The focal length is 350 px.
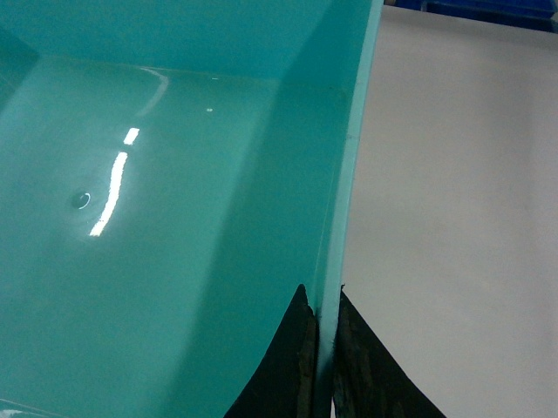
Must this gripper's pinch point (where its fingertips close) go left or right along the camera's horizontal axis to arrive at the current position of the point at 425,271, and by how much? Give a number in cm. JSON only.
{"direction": "right", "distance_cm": 10.7}

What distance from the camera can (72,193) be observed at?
0.710 ft

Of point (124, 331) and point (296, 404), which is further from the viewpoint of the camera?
point (124, 331)

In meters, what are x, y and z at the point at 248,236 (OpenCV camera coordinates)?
(-0.021, 0.012, 0.200)

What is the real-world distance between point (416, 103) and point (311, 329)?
14.22 inches

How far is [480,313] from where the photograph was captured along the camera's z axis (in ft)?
0.90

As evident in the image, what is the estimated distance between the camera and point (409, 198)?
323mm

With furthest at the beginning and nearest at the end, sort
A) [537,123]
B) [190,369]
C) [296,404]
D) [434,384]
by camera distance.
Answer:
1. [537,123]
2. [434,384]
3. [190,369]
4. [296,404]

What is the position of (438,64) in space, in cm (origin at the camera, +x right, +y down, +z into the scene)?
(17.1, -17.0, 39.4)

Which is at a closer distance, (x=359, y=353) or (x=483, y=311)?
(x=359, y=353)

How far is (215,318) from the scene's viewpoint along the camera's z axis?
0.604 ft

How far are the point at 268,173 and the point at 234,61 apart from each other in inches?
3.20

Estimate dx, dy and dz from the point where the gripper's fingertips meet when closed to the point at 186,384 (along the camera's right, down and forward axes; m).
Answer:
(-0.058, 0.061, 0.071)

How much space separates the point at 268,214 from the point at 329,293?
124 mm

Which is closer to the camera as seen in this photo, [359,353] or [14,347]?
[359,353]

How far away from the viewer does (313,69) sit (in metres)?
0.22

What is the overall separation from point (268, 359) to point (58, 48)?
0.28 m

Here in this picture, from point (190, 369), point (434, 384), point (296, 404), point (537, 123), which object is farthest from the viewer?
point (537, 123)

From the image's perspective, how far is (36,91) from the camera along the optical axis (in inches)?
9.72

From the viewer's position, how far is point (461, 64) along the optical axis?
389mm

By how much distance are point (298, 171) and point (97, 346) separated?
0.15 m

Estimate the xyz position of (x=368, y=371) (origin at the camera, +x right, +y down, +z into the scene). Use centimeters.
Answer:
(1.6, 3.1, 6.8)

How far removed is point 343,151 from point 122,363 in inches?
6.25

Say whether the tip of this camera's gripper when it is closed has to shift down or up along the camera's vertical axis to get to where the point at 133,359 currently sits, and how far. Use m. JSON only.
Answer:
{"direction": "down", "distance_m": 0.051}

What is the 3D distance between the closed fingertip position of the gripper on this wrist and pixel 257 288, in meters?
0.09

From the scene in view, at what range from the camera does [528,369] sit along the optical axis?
25.6 centimetres

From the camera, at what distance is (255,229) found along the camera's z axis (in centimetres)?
20.1
